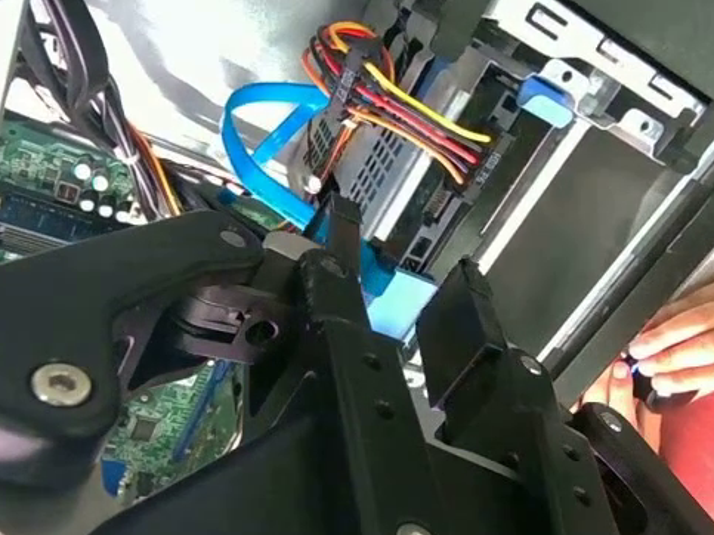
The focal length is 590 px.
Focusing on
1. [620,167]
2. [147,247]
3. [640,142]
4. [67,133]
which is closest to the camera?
[147,247]

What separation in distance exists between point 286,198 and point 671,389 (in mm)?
395

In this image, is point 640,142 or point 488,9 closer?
point 488,9

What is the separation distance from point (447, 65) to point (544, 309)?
111mm

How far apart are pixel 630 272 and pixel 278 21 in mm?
209

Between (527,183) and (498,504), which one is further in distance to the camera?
(527,183)

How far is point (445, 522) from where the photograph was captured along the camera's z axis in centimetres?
6.9

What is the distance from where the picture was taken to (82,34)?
0.175 m

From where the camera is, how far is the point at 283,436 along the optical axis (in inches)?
3.16

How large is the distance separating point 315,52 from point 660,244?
0.135 m

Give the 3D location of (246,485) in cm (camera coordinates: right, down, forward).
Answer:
(-1.4, 2.7, 7.0)

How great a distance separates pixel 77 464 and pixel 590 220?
0.230 meters

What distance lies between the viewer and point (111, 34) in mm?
290

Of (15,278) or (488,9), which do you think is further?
(488,9)

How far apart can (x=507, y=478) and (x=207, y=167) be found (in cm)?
23.7

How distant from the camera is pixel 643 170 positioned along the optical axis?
8.86 inches

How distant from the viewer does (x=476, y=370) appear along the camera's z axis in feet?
0.411

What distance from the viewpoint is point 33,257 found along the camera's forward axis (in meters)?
0.083

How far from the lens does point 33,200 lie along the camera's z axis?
0.979ft

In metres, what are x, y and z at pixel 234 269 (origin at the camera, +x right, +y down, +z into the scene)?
(-0.022, 0.000, 0.105)

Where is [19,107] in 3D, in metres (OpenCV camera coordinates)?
(-0.165, -0.078, 0.288)

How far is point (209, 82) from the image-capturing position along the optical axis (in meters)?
0.311

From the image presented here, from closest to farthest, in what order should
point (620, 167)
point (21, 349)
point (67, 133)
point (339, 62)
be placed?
1. point (21, 349)
2. point (339, 62)
3. point (620, 167)
4. point (67, 133)
